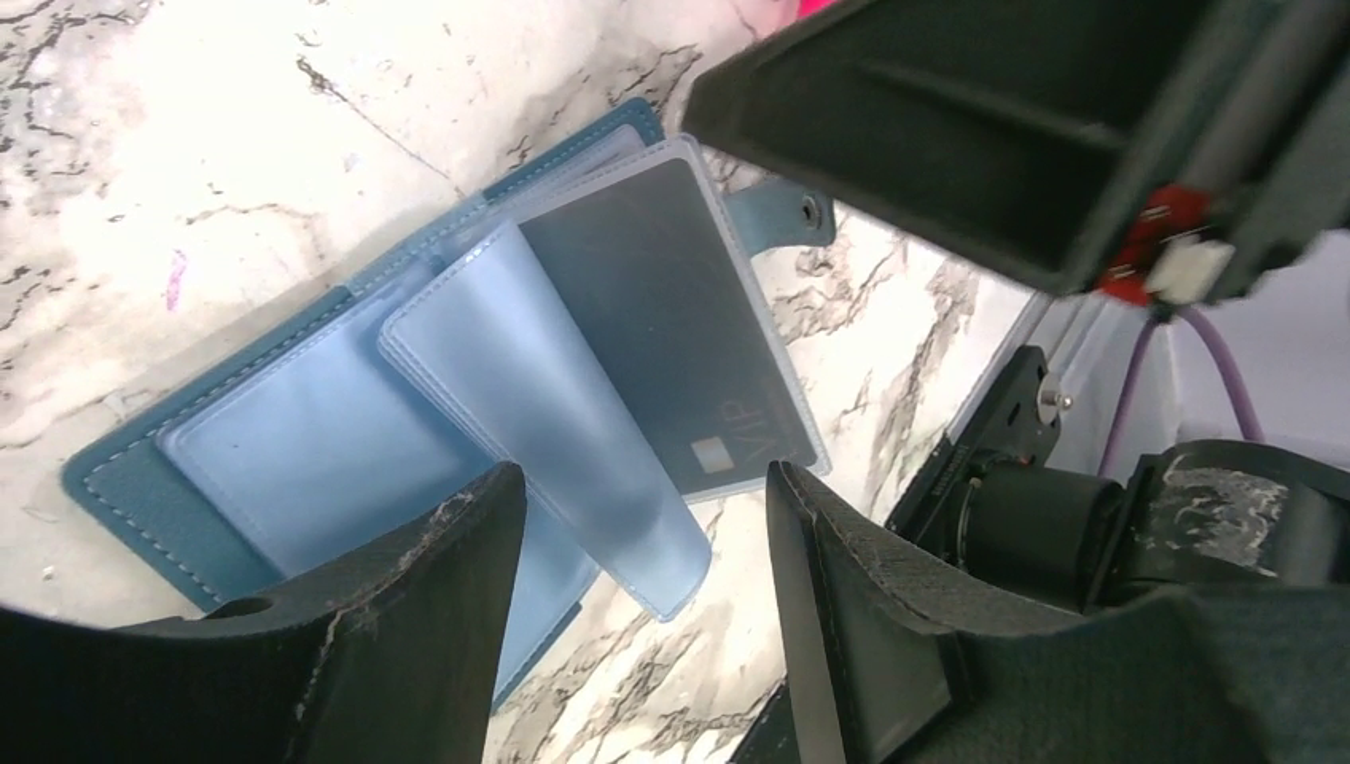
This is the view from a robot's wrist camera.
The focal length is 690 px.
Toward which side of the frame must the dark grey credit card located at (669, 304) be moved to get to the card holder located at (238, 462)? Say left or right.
left
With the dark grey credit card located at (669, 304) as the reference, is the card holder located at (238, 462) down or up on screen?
down
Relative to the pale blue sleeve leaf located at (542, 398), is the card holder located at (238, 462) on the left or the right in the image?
left
